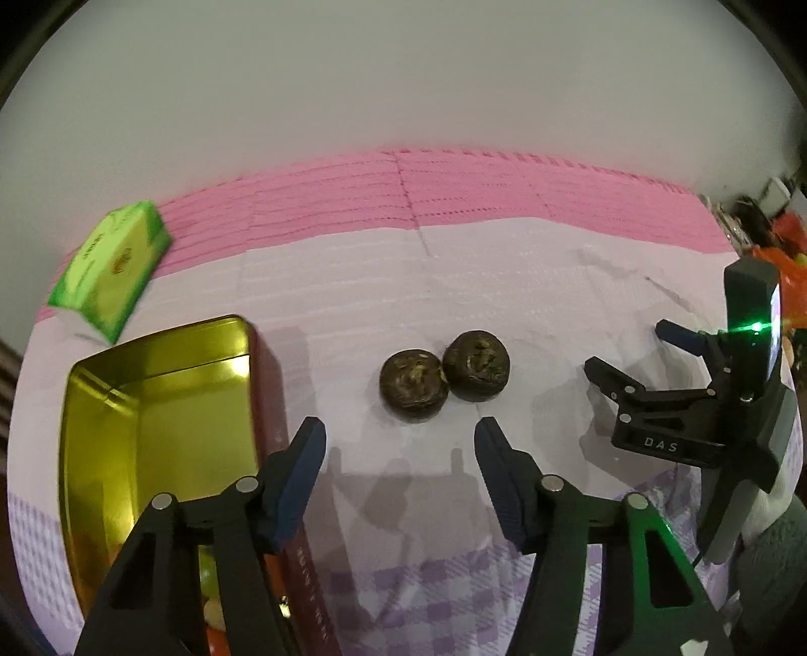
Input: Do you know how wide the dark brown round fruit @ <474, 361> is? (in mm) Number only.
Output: 40
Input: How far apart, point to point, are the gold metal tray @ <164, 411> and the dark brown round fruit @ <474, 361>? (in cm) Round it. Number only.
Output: 21
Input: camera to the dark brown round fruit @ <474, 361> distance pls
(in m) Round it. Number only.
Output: 0.17
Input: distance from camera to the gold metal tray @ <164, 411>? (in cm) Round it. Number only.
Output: 17
